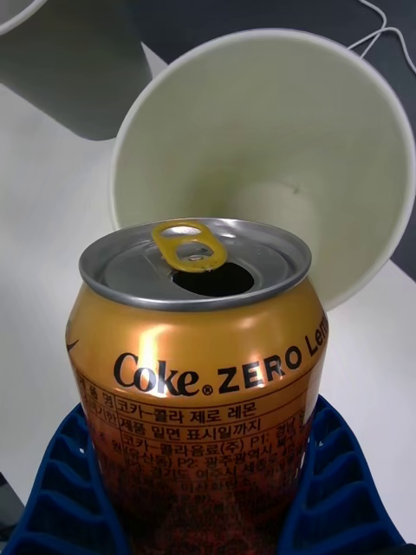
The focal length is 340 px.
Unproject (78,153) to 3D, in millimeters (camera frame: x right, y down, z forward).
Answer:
(-199, -200, 533)

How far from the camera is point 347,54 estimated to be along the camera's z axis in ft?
0.73

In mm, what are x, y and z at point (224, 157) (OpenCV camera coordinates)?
(20, -127, 353)

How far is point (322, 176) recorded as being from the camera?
34.1cm

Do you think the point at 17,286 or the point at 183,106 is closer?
the point at 183,106

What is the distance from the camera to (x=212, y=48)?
0.786ft

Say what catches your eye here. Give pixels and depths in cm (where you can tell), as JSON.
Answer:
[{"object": "can", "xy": [195, 364]}, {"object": "green bin", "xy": [260, 165], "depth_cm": 38.1}]

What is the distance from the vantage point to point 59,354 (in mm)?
502

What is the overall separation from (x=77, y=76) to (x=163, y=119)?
0.566ft

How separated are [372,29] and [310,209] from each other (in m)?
1.12

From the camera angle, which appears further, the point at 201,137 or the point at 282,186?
the point at 282,186

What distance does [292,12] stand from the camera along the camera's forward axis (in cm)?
116.8

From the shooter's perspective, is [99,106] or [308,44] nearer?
[308,44]

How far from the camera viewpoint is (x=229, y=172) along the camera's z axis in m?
0.38

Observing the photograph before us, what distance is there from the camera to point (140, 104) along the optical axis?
24.7 centimetres

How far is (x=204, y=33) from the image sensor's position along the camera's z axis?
1.19m

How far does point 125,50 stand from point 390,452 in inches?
22.64

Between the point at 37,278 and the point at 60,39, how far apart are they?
33.0 cm
